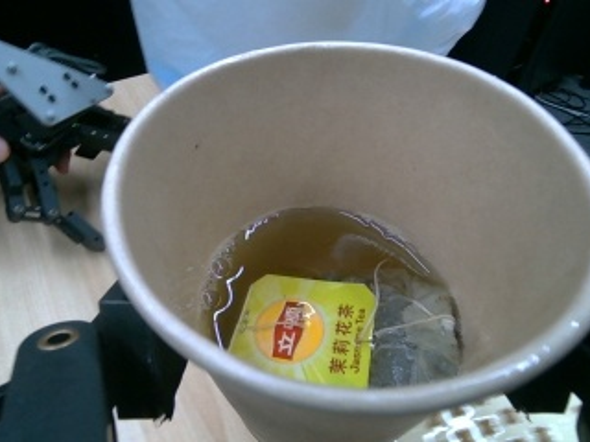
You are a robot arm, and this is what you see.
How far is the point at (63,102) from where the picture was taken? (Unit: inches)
11.2 inches.
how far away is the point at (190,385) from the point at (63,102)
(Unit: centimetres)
21.7 centimetres.
